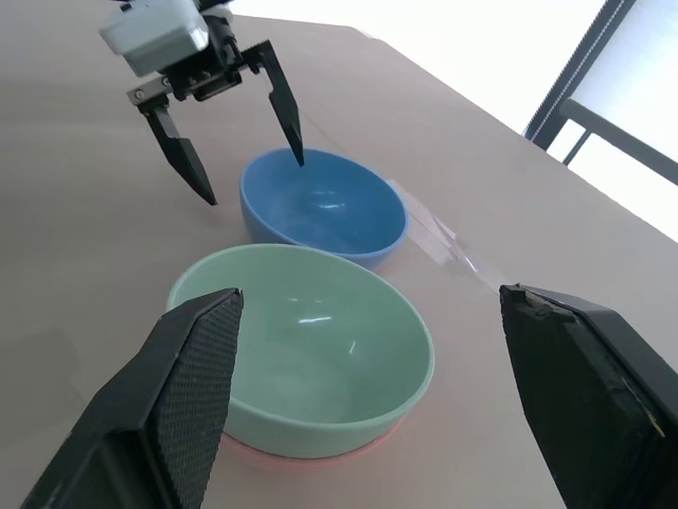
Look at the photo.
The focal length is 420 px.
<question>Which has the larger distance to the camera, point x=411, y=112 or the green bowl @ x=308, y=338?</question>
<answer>Point x=411, y=112</answer>
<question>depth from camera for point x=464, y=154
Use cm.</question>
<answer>~60.3 centimeters</answer>
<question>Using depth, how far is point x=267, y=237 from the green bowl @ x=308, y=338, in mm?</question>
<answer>~73 millimeters</answer>
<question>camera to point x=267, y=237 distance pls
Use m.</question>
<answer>~0.283 meters</answer>
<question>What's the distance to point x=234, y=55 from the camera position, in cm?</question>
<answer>~27.7 centimeters</answer>
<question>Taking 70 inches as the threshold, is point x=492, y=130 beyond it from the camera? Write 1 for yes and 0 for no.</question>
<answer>0</answer>
